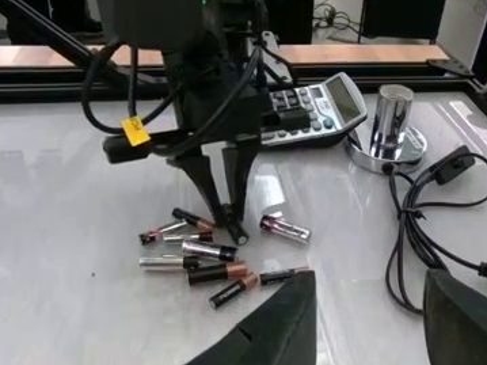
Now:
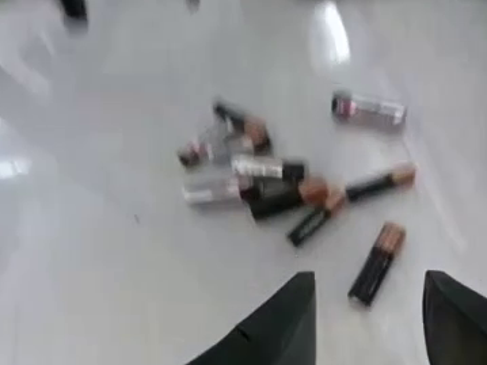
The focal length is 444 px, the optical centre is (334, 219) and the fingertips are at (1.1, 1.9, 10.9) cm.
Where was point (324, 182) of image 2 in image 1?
[246, 266]
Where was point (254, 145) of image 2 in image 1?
[200, 237]
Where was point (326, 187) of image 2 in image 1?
[246, 269]
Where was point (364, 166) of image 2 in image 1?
[275, 264]
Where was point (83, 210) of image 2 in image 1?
[48, 266]
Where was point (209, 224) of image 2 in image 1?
[152, 285]
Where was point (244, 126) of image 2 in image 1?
[196, 224]
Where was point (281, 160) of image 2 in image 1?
[220, 245]
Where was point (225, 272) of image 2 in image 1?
[158, 317]
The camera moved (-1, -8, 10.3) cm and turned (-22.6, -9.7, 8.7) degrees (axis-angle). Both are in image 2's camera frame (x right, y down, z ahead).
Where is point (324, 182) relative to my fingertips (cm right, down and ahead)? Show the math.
Match in image 1: (246, 266)
Lens distortion: small
Corrected for the turn = (246, 266) rotated by (22.6, 9.7, -8.7) degrees = (316, 95)
Disparity in y = 95 - 182 = -87 px
Pixels from centre = 95 - 219 = -124 px
Depth = (focal length × move down - pixels from centre × move ahead) / disparity = (444 × (-8) - (-124) × 10.3) / (-87) = (-3552 - (-1277.2)) / (-87) = -2274.8 / (-87) = 26.1 cm
Right of the camera = (x - centre x) × depth / focal length = (324 - 334) × 26.1 / 444 = -0.6 cm
Down from the camera = (y - centre y) × depth / focal length = (182 - 219) × 26.1 / 444 = -2.2 cm
Offset = (right, down, depth) - fingertips = (-0.6, -2.2, 26.1) - (1.1, 1.9, 10.9) = (-1.7, -4.1, 15.2) cm
Between the fingers? no
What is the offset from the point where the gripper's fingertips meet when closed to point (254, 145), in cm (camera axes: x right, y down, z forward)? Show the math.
Match in image 1: (200, 237)
Lens distortion: small
Corrected for the turn = (200, 237) rotated by (22.6, 9.7, -8.7) degrees = (265, 73)
Disparity in y = 73 - 145 = -72 px
Pixels from centre = 73 - 219 = -146 px
Depth = (focal length × move down - pixels from centre × move ahead) / disparity = (444 × (-8) - (-146) × 10.3) / (-72) = (-3552 - (-1503.8)) / (-72) = -2048.2 / (-72) = 28.4 cm
Right of the camera = (x - centre x) × depth / focal length = (254 - 334) × 28.4 / 444 = -5.1 cm
Down from the camera = (y - centre y) × depth / focal length = (145 - 219) × 28.4 / 444 = -4.7 cm
Offset = (right, down, depth) - fingertips = (-5.1, -4.7, 28.4) - (1.1, 1.9, 10.9) = (-6.2, -6.6, 17.5) cm
Between the fingers? no
